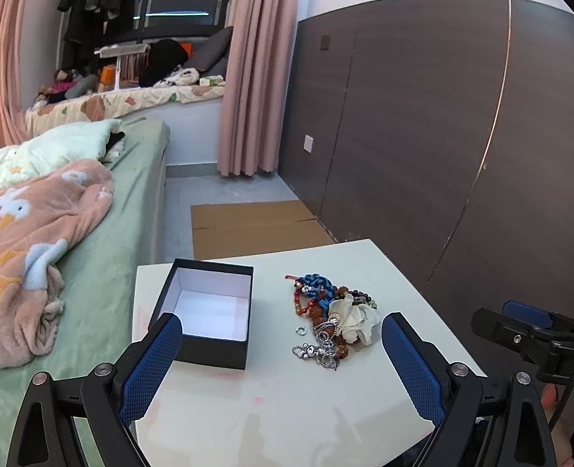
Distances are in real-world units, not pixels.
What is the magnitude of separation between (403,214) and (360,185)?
267mm

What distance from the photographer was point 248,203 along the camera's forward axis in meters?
1.484

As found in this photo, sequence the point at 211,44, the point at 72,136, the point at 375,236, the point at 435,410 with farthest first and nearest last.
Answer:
the point at 211,44, the point at 375,236, the point at 72,136, the point at 435,410

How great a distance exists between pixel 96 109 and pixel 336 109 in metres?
1.439

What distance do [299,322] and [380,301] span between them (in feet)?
0.456

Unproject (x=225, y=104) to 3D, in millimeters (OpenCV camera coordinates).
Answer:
(-368, -793, 1414)

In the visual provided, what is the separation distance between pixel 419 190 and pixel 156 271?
30.66 inches

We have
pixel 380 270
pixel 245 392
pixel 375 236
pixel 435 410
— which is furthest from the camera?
pixel 375 236

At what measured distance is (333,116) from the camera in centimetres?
116.9

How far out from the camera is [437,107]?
636mm

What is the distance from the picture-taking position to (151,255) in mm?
637

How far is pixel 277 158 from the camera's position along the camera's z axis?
5.869 feet

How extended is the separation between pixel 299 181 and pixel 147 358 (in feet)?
5.153

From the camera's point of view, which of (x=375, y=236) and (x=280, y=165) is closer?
(x=375, y=236)

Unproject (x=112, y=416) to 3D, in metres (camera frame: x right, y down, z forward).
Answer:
(-0.045, 0.047, 0.043)

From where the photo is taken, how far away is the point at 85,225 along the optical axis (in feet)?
1.299

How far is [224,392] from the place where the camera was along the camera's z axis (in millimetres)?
231

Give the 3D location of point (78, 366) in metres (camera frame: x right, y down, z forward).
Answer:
(-0.246, 0.155, 0.200)

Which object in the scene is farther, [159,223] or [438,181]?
[159,223]

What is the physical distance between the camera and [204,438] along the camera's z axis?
182 millimetres

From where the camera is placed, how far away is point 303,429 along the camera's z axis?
20.7cm

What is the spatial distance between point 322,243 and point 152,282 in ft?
3.238

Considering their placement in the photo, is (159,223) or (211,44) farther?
(211,44)
